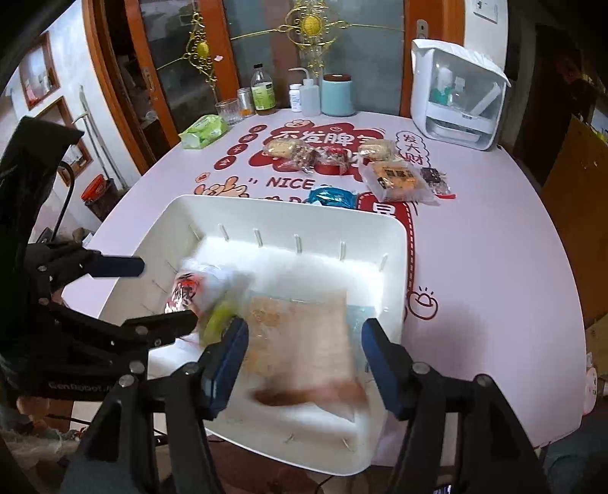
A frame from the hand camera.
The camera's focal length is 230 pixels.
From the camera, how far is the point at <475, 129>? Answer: 42.0 cm.
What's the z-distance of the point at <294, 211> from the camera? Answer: 26.7 cm.
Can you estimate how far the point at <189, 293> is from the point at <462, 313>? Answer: 33.5 cm.
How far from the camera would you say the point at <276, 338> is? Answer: 22.0 cm.
